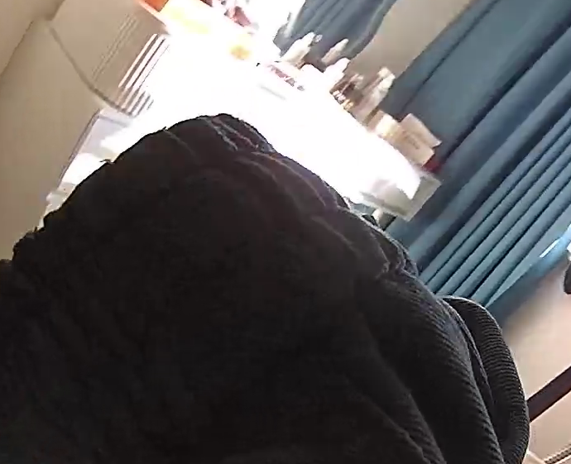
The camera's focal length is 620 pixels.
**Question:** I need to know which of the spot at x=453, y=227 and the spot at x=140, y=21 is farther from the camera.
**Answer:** The spot at x=453, y=227

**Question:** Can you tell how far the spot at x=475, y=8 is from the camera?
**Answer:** 1.96 m

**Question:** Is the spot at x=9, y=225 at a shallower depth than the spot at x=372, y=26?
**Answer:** Yes

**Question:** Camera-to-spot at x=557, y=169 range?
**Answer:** 1.71 m

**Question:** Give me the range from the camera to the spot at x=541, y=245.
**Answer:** 1.70 m

